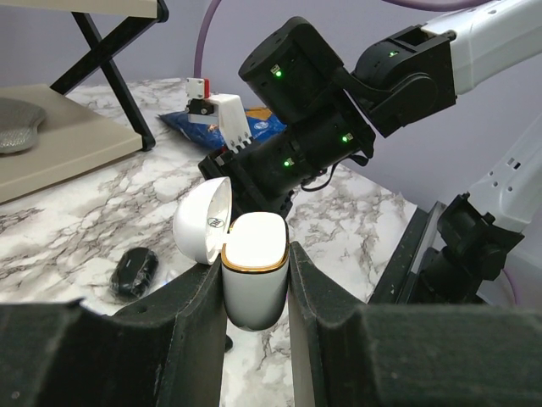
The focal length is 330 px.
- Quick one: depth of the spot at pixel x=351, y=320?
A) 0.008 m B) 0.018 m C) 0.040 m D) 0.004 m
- C) 0.040 m
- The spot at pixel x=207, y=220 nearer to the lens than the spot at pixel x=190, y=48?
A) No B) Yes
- B) Yes
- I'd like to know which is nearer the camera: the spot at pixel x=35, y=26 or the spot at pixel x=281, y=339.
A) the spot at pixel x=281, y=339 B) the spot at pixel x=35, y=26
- A) the spot at pixel x=281, y=339
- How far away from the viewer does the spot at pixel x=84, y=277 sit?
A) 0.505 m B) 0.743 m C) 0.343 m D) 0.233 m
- C) 0.343 m
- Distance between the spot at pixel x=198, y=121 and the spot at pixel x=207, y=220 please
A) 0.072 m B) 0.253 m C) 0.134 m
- B) 0.253 m
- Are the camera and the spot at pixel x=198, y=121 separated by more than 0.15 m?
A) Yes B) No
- A) Yes
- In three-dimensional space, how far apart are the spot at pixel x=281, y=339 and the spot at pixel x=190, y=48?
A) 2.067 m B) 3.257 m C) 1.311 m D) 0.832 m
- D) 0.832 m
